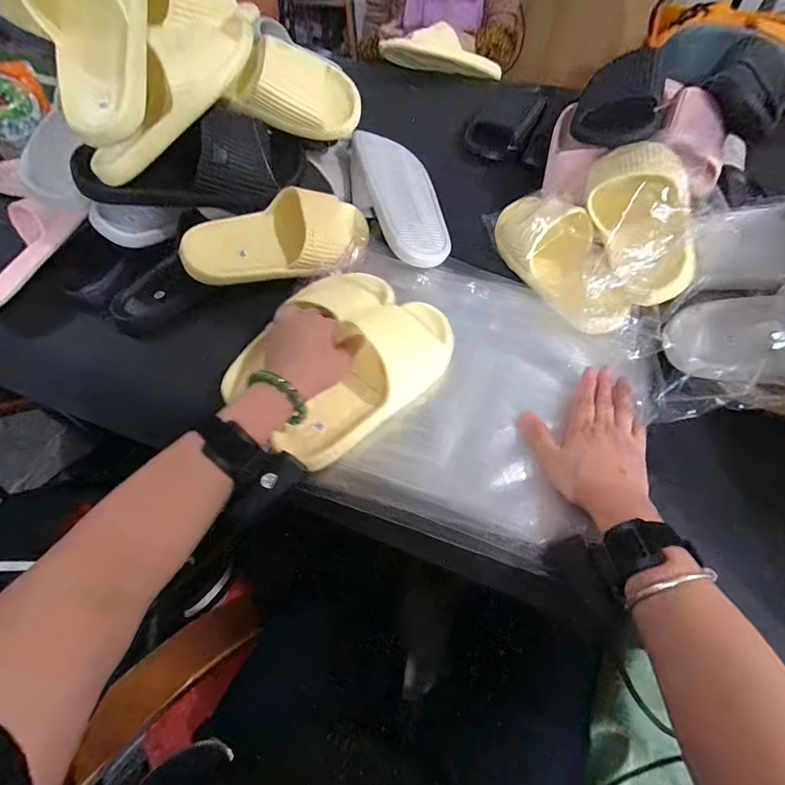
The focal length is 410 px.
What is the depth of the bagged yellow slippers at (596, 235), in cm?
50.9
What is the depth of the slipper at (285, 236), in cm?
53.8
